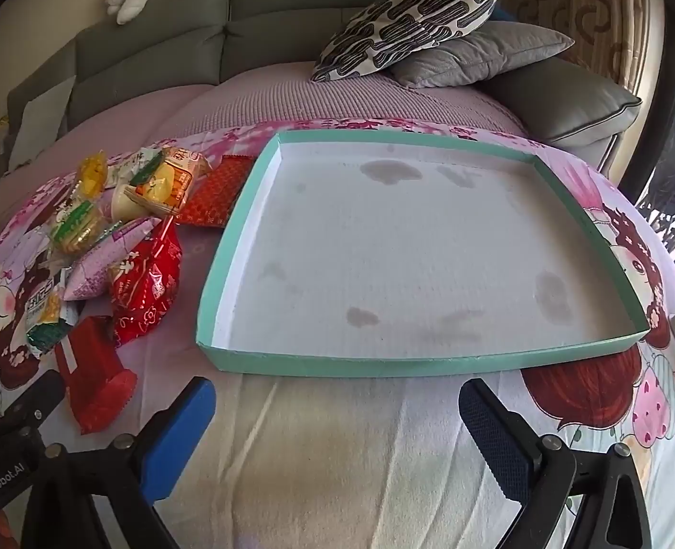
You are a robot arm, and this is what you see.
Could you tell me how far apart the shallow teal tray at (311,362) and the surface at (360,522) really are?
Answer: approximately 7.8cm
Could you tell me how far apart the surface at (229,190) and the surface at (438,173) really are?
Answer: approximately 19.7cm
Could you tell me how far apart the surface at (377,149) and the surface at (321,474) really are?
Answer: approximately 27.8cm
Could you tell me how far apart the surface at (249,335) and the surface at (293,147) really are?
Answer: approximately 20.0cm
